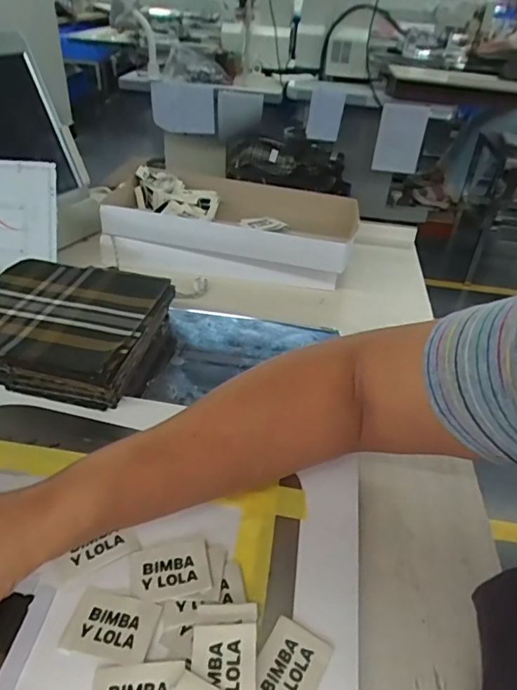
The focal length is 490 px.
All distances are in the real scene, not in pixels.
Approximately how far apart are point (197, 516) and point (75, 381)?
149mm

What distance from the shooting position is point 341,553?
334 mm

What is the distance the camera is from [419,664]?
293mm

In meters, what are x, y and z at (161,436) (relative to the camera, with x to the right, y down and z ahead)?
(-0.058, 0.055, 0.294)

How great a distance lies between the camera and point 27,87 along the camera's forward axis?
24.99 inches

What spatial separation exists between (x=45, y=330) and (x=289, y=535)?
0.270 metres

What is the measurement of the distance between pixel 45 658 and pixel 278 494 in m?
0.170

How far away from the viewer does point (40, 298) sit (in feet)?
1.542

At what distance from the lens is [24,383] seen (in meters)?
0.417

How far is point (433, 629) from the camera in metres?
0.310

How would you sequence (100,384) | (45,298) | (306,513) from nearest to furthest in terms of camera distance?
(306,513)
(100,384)
(45,298)

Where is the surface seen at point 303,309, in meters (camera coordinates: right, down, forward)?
(0.056, -0.044, 0.608)

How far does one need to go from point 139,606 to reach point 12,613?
0.072 m

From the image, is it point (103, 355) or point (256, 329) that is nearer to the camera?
point (103, 355)

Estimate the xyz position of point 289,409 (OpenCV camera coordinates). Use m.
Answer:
(0.020, 0.041, 0.317)

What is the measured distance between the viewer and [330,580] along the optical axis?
318mm

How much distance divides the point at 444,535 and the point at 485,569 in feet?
0.107

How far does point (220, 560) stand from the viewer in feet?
1.027

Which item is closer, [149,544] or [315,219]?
[149,544]

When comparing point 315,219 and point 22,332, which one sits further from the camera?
point 315,219

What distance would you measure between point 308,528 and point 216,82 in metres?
2.460

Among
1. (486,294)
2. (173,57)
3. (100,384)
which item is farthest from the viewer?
(486,294)

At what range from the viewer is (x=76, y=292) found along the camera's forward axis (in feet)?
1.576
